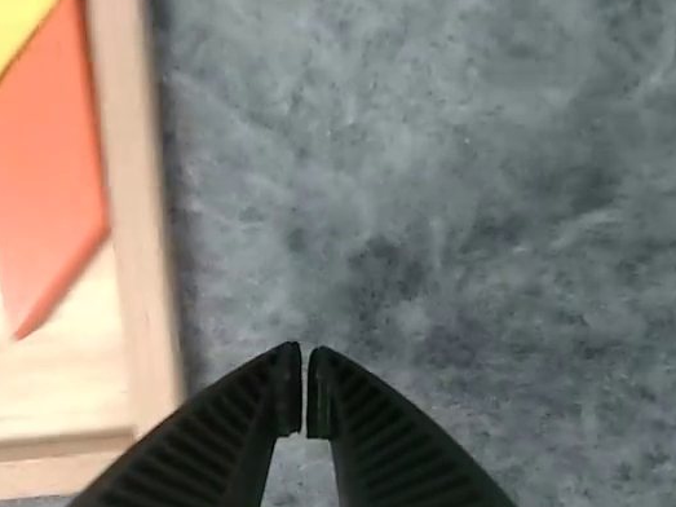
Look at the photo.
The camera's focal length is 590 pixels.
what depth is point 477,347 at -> approximately 15.0 cm
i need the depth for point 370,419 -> approximately 10.3 cm
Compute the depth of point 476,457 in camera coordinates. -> approximately 15.4 cm
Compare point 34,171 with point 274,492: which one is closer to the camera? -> point 34,171
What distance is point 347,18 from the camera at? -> approximately 13.9 cm
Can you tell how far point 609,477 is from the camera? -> approximately 15.6 cm
